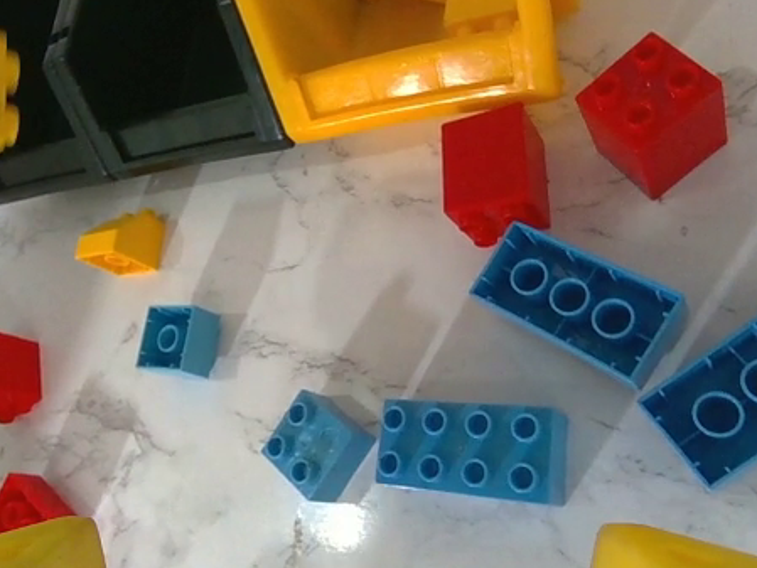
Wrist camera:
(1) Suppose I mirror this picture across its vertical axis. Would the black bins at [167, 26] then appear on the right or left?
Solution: Right
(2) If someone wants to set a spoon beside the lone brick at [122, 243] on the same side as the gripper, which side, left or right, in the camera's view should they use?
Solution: Right
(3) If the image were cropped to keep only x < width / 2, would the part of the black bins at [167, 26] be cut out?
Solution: No
